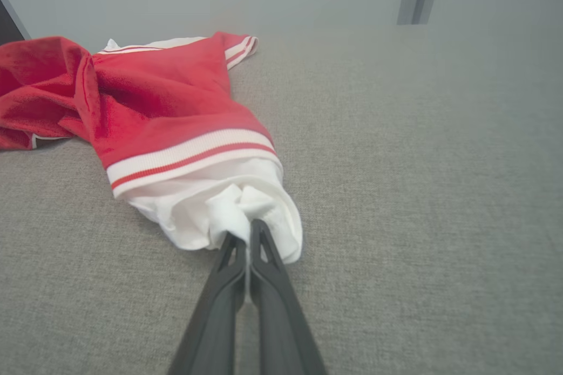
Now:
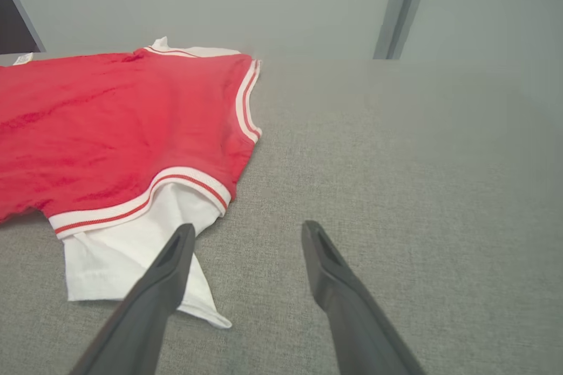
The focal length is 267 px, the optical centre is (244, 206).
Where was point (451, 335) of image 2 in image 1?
out of view
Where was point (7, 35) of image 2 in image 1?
hidden
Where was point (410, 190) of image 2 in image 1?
[517, 151]
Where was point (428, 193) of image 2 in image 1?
[542, 153]
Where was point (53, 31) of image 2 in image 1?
hidden
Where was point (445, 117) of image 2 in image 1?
[522, 67]
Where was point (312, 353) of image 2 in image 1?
out of view
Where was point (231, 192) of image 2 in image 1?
moved
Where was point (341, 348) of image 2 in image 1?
on the gripper
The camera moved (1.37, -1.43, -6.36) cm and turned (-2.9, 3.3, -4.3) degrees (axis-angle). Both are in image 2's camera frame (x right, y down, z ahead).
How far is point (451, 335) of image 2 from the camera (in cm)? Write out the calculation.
Same point in image 1: out of view, so can't triangulate
Depth by eye ≈ 15.8 cm
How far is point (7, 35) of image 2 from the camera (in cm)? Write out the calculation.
Same point in image 1: hidden, so can't triangulate
Depth by eye ≈ 139.5 cm
